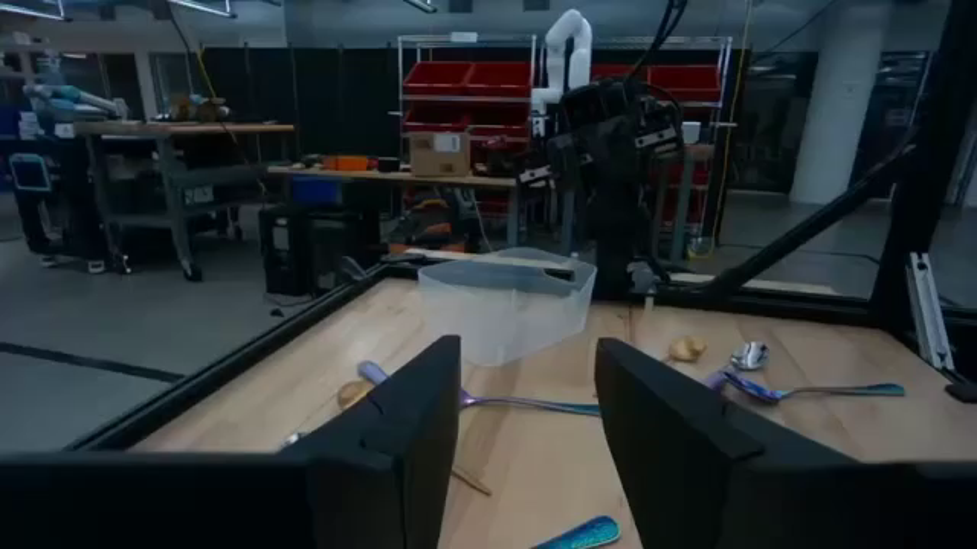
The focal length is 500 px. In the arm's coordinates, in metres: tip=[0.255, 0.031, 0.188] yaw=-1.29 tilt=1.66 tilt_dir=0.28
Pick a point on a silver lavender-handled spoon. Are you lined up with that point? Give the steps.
Silver lavender-handled spoon: at (574, 409)
Spot straight below the gripper: below the picture
Error right in the picture: about 0.073 m
Error up in the picture: about 0.301 m
Picture right, in the arm's axes = (cos(yaw), sin(yaw)) = (cos(-1.29), sin(-1.29)) = (0.277, -0.961)
Picture up, in the arm's axes = (-sin(yaw), cos(yaw)) = (0.961, 0.277)
Move = error right * picture right + error up * picture up = 0.073 * (0.277, -0.961) + 0.301 * (0.961, 0.277) = (0.309, 0.013) m
New position = tip + move = (0.255, 0.031) + (0.309, 0.013) = (0.564, 0.044) m
Distance to move = sqrt(0.309^2 + 0.013^2) = 0.309 m
Lined up (within 0.02 m)? 0.309 >= 0.02, so no
